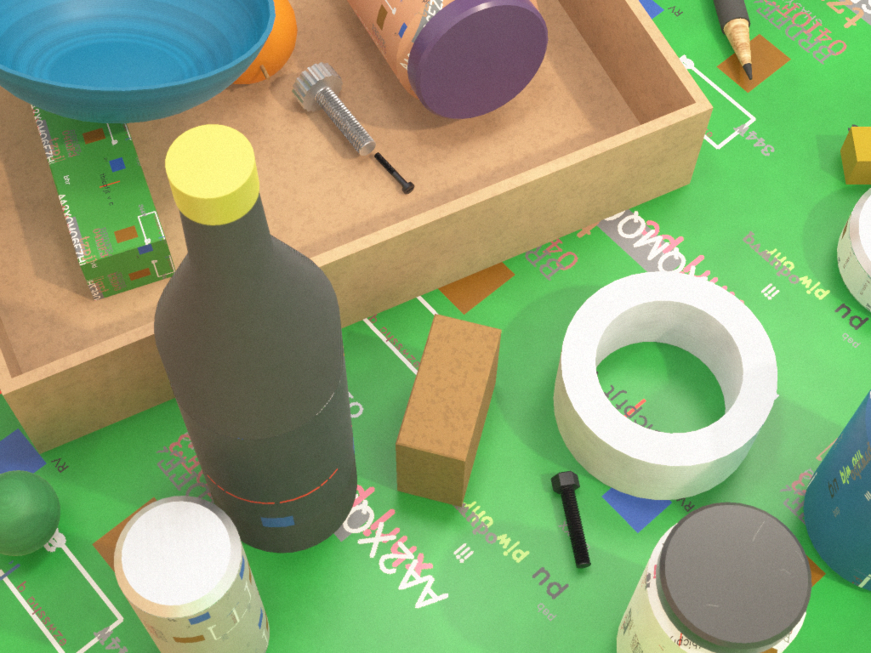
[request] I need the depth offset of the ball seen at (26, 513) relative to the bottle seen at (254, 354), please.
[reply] The ball seen at (26, 513) sits 148 millimetres further back.
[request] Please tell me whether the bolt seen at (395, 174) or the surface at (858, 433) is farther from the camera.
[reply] The more distant is the bolt seen at (395, 174).
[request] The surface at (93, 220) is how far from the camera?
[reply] That's 764 millimetres.
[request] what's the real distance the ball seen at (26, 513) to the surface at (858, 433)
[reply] I'd say 399 millimetres.
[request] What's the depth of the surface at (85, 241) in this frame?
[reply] I'd estimate 758 millimetres.
